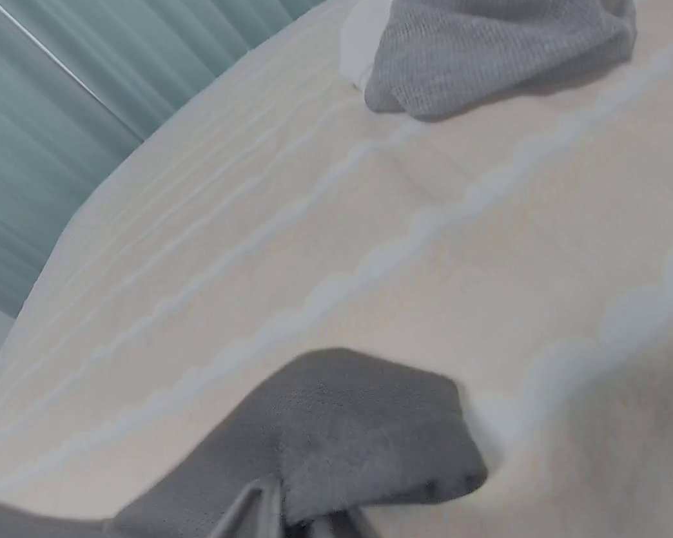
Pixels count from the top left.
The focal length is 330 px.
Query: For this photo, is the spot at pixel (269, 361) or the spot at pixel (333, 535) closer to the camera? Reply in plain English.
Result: the spot at pixel (333, 535)
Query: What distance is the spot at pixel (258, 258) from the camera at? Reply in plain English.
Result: It's 0.182m away.
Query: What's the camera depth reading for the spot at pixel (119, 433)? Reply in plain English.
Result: Somewhere near 0.151m.
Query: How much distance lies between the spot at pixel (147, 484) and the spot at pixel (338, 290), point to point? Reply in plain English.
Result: I get 0.128m.
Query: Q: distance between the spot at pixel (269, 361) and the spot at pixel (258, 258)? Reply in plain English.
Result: They're about 0.067m apart.
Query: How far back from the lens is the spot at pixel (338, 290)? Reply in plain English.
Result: About 0.139m from the camera.
